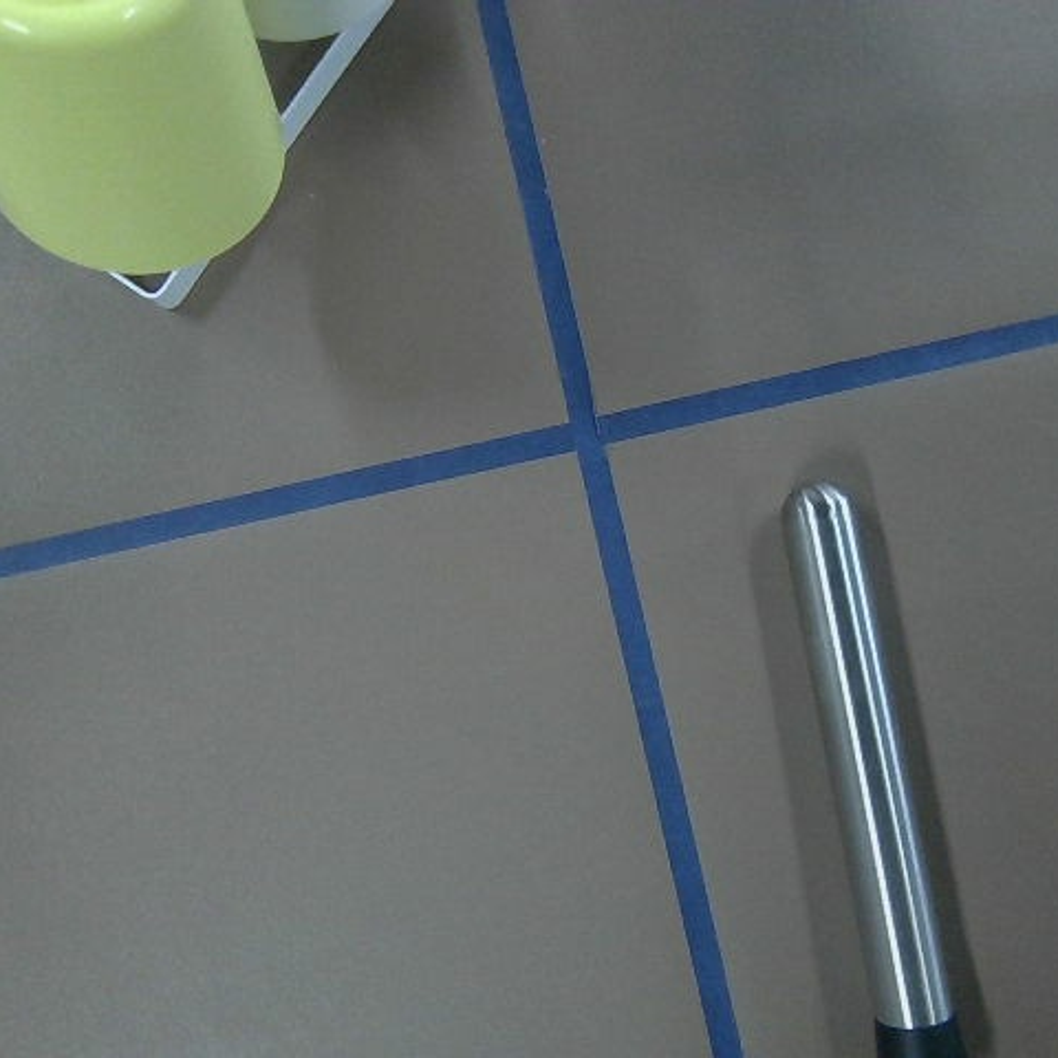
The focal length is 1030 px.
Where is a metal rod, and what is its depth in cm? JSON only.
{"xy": [895, 915], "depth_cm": 32.8}
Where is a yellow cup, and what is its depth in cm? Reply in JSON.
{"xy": [122, 126], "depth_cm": 22.3}
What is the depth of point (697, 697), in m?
0.346
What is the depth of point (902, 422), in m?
0.348
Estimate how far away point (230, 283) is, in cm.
34.9
